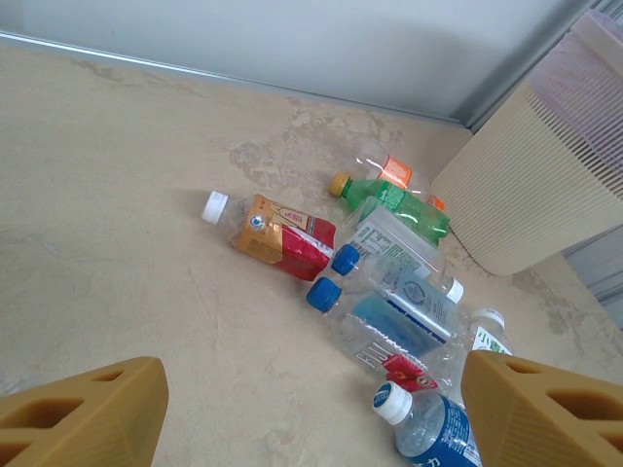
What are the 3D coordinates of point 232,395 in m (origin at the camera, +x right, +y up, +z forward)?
(-0.061, -0.133, 0.306)

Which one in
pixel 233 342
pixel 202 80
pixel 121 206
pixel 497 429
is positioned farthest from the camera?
pixel 202 80

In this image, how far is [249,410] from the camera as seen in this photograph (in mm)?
306

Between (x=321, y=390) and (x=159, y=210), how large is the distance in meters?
0.231

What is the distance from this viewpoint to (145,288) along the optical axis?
323 mm

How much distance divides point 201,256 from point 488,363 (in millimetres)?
318

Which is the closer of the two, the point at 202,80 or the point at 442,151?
the point at 202,80

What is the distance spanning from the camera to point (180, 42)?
1.891 feet

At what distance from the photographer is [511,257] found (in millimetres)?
548

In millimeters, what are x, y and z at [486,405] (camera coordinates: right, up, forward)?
(39, -38, 82)

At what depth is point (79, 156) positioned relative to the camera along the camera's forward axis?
1.197ft

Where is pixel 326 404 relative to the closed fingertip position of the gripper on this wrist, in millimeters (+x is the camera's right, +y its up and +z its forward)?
(16, -121, 246)

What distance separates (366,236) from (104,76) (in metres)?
0.359

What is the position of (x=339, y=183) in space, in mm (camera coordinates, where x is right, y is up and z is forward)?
(41, 62, 494)

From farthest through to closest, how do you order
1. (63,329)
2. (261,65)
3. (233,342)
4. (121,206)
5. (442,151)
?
(442,151)
(261,65)
(121,206)
(233,342)
(63,329)

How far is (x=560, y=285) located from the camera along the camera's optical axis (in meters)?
0.676

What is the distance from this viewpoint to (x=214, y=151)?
1.500ft

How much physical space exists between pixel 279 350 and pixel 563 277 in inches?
24.05

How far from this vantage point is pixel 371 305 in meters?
0.377

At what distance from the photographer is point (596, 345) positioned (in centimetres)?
61.6

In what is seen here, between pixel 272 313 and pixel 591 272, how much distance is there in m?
0.746

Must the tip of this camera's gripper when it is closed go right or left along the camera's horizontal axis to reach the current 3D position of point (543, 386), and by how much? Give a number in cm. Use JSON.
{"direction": "right", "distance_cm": 4.3}

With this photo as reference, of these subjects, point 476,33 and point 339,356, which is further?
point 476,33

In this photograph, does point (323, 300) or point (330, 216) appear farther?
point (330, 216)

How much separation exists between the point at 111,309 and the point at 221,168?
0.206 meters

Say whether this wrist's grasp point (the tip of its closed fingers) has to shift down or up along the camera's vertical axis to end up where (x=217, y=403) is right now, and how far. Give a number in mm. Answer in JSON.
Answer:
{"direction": "down", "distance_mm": 101}

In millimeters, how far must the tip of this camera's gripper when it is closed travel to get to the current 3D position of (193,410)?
235
